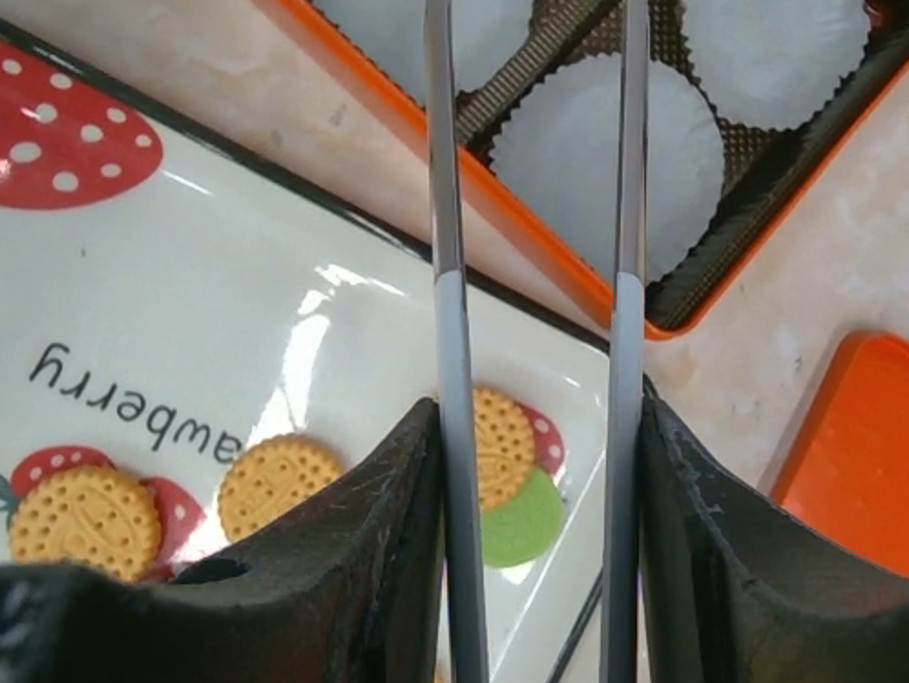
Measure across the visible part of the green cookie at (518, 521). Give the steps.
True span ≈ 2.6 cm
Opposite edges: (504, 504), (544, 552)
Span in pixels = √((544 - 504)² + (552 - 504)²) = 62 px
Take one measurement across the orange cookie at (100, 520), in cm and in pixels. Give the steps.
True span ≈ 4.8 cm
Opposite edges: (19, 506), (161, 532)
Span in pixels = √((161 - 19)² + (532 - 506)²) = 144 px
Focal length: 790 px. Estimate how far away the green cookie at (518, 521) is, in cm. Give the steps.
Distance from the camera = focal length × true span / span in pixels = 790 × 2.6 / 62 = 33.1 cm
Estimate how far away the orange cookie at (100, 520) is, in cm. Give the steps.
Distance from the camera = focal length × true span / span in pixels = 790 × 4.8 / 144 = 26.3 cm
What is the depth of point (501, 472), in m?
0.30
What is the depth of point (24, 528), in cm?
27.6
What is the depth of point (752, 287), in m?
0.35
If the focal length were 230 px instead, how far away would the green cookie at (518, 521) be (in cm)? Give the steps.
Distance from the camera = focal length × true span / span in pixels = 230 × 2.6 / 62 = 9.6 cm
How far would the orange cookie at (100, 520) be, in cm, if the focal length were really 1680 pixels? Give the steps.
Distance from the camera = focal length × true span / span in pixels = 1680 × 4.8 / 144 = 56.0 cm
